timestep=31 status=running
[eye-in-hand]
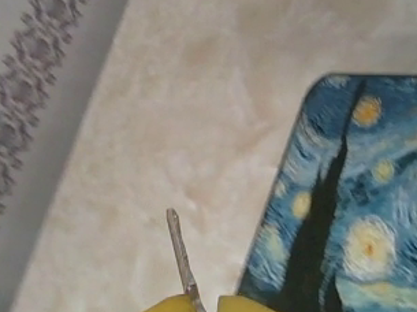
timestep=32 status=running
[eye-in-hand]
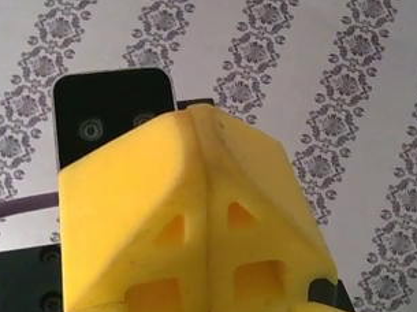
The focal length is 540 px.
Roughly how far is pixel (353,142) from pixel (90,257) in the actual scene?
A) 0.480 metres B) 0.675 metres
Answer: B) 0.675 metres
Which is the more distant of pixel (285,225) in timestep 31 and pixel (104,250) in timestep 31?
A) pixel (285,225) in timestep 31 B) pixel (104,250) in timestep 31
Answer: B) pixel (104,250) in timestep 31
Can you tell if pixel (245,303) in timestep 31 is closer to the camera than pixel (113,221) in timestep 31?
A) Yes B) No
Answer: A) Yes
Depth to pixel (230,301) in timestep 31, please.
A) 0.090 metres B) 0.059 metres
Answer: A) 0.090 metres
